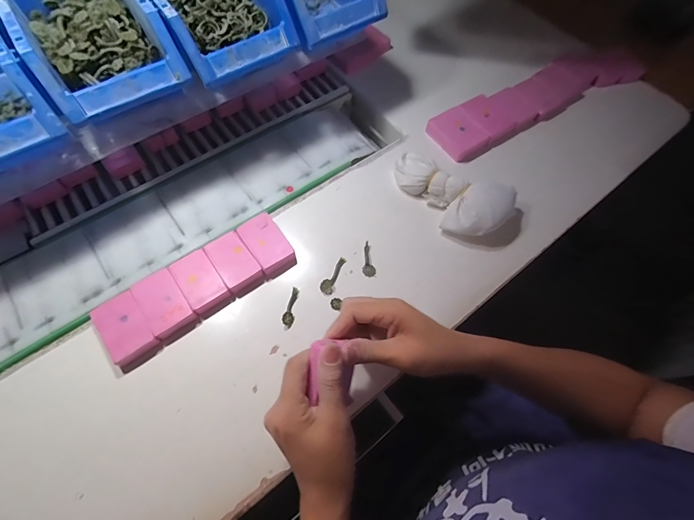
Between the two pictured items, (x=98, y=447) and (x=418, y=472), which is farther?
(x=418, y=472)

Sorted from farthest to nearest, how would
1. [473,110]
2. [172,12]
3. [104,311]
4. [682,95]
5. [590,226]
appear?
[590,226] > [682,95] > [473,110] > [104,311] > [172,12]

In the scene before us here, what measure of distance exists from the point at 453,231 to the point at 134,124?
0.390 meters

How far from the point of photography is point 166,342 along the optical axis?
0.364 meters

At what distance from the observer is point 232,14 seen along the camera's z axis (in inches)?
14.66

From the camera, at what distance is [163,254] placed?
1.322 ft

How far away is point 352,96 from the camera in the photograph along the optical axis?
0.567 m

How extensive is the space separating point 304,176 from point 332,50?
170 millimetres

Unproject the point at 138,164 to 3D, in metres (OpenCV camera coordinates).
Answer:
(-0.291, -0.134, 0.462)

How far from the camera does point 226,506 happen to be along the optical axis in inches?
12.07

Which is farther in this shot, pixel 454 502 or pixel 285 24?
pixel 285 24

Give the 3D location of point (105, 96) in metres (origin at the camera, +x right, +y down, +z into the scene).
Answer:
(-0.238, -0.161, 0.325)

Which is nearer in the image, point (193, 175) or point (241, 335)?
point (241, 335)

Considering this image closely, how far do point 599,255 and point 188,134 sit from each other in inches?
42.36

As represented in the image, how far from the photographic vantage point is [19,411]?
0.332 meters

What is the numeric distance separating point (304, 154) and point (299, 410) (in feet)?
1.146

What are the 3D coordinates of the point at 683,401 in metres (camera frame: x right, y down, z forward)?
(0.308, 0.130, 0.303)

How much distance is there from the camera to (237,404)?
34.5 cm

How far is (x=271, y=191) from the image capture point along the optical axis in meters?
0.453

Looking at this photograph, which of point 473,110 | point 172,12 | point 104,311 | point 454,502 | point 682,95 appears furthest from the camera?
point 682,95

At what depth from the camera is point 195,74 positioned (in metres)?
0.349

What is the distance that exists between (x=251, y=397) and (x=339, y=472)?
13.5cm

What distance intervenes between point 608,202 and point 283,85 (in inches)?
31.08
